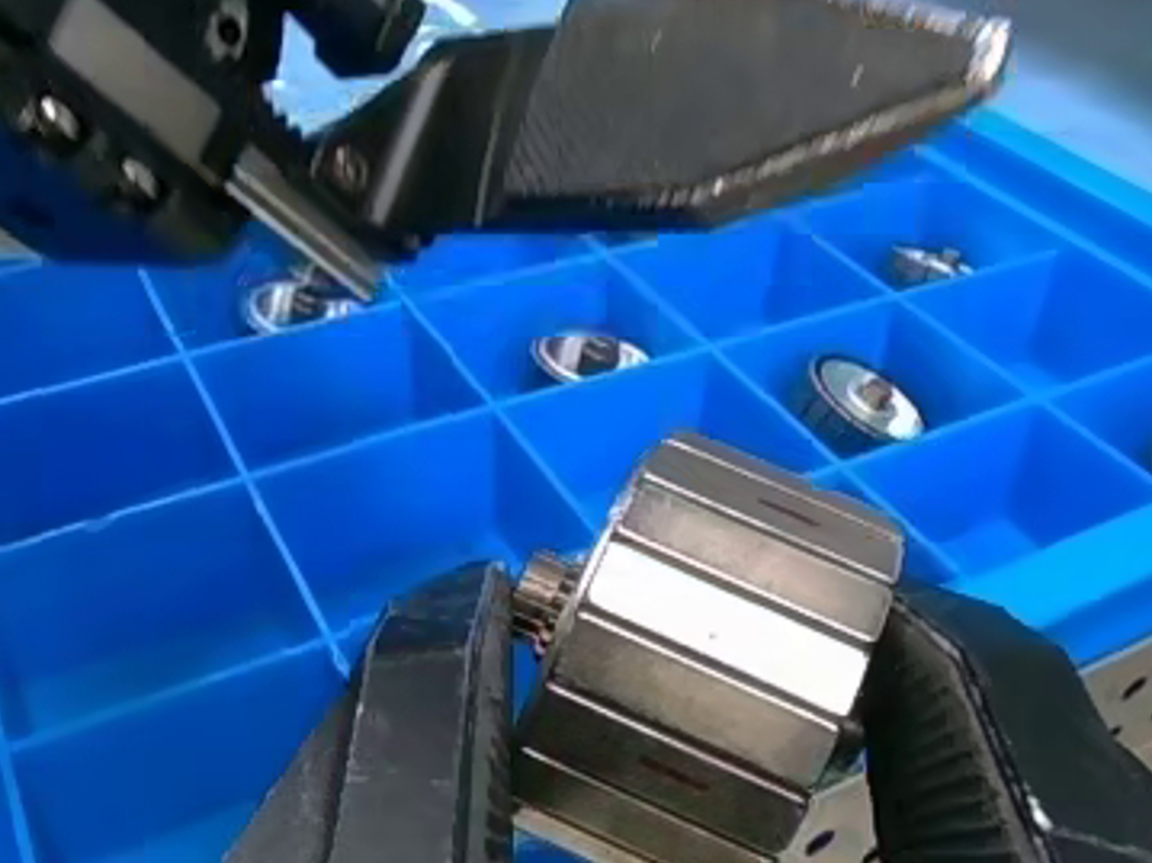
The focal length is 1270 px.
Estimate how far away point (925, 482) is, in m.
0.28
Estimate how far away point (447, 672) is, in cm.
8.1
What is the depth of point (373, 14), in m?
0.12
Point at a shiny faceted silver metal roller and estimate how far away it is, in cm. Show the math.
Location: (707, 636)
Opposite edges: (594, 857), (778, 476)
Span in pixels = √((778 - 594)² + (857 - 476)²) = 423 px
True span ≈ 3.3 cm
Depth = focal length · true span / span in pixels = 1270 · 3.3 / 423 = 9.9 cm
